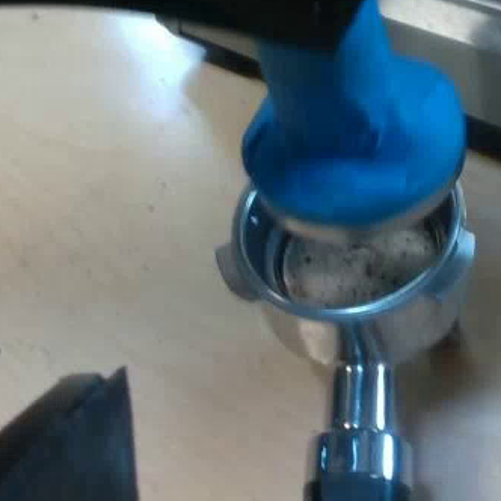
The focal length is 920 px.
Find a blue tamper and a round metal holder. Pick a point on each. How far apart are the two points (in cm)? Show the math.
Blue tamper: pixel (358, 133), depth ≈ 19.1 cm
Round metal holder: pixel (350, 285), depth ≈ 22.8 cm
Gap in the image plane ≈ 3.5 cm
Depth gap = 22.8 - 19.1 = 3.7 cm
Straight-line distance = sqrt(gap in the image plane^2 + depth gap^2) = sqrt(3.5^2 + 3.7^2) = 5.1 cm
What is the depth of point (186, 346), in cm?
29.3
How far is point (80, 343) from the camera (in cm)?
30.0
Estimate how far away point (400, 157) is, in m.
0.20
